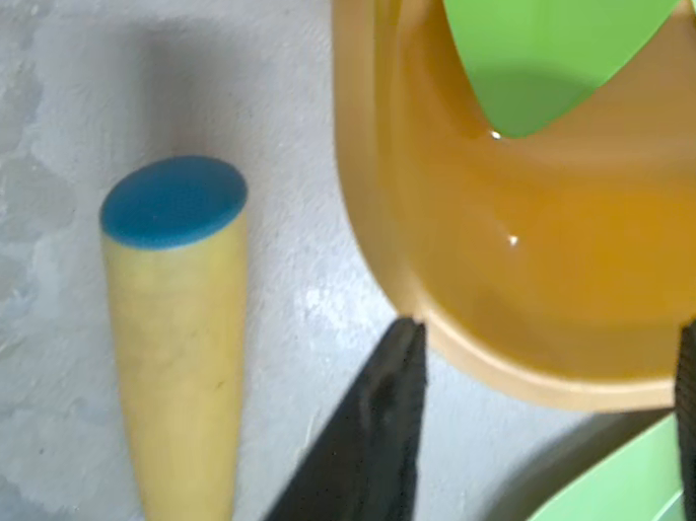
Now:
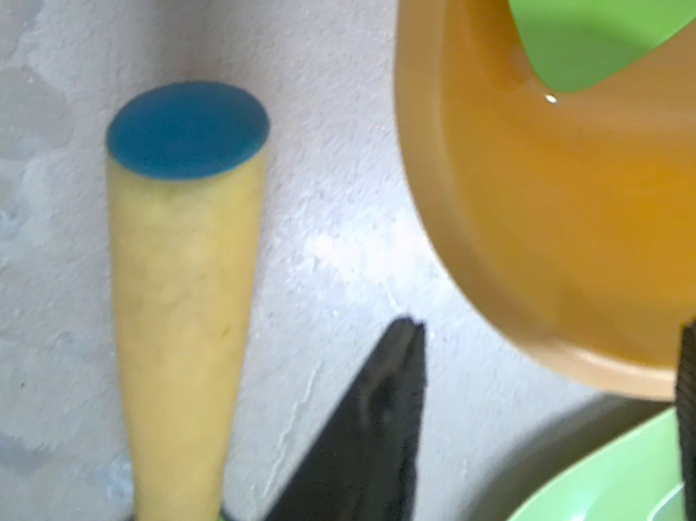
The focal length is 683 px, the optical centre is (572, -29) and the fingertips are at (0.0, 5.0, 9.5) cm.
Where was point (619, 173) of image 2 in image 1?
[576, 206]
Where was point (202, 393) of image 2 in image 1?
[204, 443]
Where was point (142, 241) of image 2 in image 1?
[136, 307]
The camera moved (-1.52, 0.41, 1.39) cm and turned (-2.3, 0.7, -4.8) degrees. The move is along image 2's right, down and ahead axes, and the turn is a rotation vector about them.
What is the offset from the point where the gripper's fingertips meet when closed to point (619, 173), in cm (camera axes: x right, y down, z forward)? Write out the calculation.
Same point in image 1: (576, 206)
Lens distortion: small
With the camera's turn undone = (576, 206) rotated by (2.3, -0.7, 4.8) degrees = (549, 175)
Parallax in x = 549 - 619 = -70 px
Pixels from centre = 549 - 572 = -23 px
Depth = (focal length × move right - pixels from centre × move ahead) / parallax = (683 × (-1.52) - (-23) × 1.39) / (-70) = (-1038.16 - (-31.97)) / (-70) = -1006.19 / (-70) = 14.4 cm
Right of the camera ≈ 1.0 cm
Down from the camera ≈ 4.0 cm
From the fingertips = (right, down, depth) - fingertips = (1.0, 4.0, 14.4) - (0.0, 5.0, 9.5) = (1.0, -1.0, 4.9) cm
Between the fingers? no
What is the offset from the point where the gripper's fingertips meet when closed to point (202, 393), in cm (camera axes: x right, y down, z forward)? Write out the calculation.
Same point in image 1: (204, 443)
Lens distortion: small
With the camera's turn undone = (204, 443) rotated by (2.3, -0.7, 4.8) degrees = (166, 375)
Parallax in x = 166 - 202 = -36 px
Pixels from centre = 166 - 572 = -406 px
Depth = (focal length × move right - pixels from centre × move ahead) / parallax = (683 × (-1.52) - (-406) × 1.39) / (-36) = (-1038.16 - (-564.34)) / (-36) = -473.82 / (-36) = 13.2 cm
Right of the camera ≈ -7.2 cm
Down from the camera ≈ 7.7 cm
From the fingertips = (right, down, depth) - fingertips = (-7.2, 7.7, 13.2) - (0.0, 5.0, 9.5) = (-7.2, 2.7, 3.7) cm
Between the fingers? no
